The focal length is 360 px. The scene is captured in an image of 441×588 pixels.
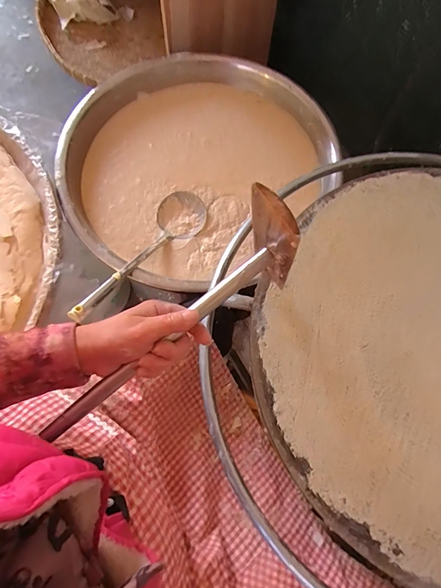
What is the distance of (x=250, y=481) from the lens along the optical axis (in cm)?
57.9

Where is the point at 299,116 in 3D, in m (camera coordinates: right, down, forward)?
(0.183, -0.413, 0.847)

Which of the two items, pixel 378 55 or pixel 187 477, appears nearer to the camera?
pixel 187 477

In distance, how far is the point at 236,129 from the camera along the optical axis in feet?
2.842

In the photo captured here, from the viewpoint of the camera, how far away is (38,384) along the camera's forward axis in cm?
35.1

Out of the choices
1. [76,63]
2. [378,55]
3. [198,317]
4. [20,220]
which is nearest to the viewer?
[198,317]

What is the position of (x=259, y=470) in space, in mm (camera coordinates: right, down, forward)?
(63, 286, 592)

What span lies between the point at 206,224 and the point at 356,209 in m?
0.337

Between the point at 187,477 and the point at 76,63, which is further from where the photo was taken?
the point at 76,63

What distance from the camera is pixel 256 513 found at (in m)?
0.452

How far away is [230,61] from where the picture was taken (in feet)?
2.761

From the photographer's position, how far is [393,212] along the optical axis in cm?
56.5

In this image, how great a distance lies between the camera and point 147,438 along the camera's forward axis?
50.8 cm

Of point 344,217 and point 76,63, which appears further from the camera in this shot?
point 76,63

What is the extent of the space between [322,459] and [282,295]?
215 mm

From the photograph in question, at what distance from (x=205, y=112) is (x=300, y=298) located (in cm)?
58.8

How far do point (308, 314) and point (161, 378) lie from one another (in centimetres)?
23.7

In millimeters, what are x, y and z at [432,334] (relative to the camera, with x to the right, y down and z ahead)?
(292, 56, 502)

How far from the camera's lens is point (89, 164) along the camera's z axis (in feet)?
2.765

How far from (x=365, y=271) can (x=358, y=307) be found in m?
0.058

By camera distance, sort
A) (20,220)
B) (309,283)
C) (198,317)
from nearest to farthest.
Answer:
(198,317) < (309,283) < (20,220)

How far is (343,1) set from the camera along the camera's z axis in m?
0.987

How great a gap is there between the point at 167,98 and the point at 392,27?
0.607 meters
